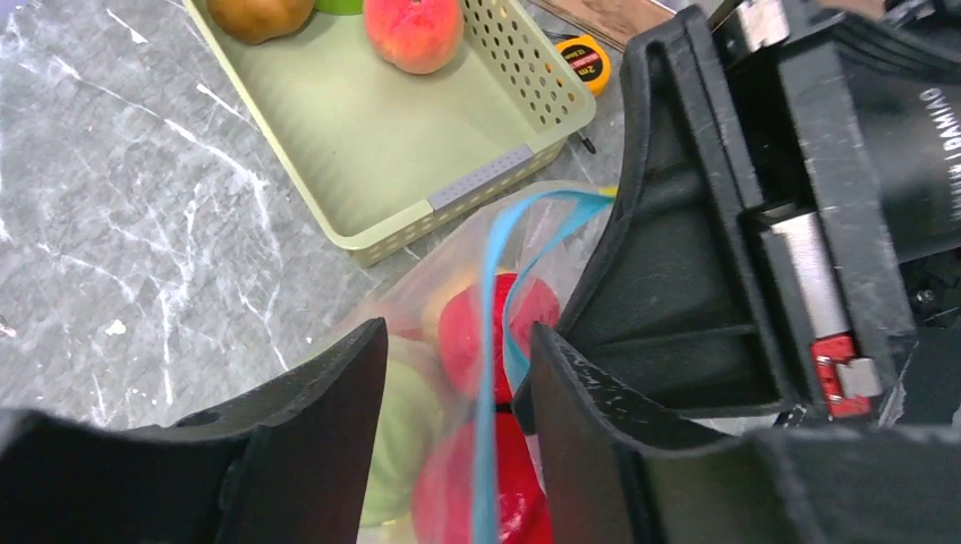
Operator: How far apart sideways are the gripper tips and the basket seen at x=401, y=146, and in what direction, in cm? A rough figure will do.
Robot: 6 to the left
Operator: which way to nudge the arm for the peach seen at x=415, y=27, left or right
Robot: left
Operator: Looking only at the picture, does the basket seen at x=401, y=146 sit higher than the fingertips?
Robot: yes
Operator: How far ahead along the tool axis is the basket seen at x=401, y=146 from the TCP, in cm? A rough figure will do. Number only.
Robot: 26
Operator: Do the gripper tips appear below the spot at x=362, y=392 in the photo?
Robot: no
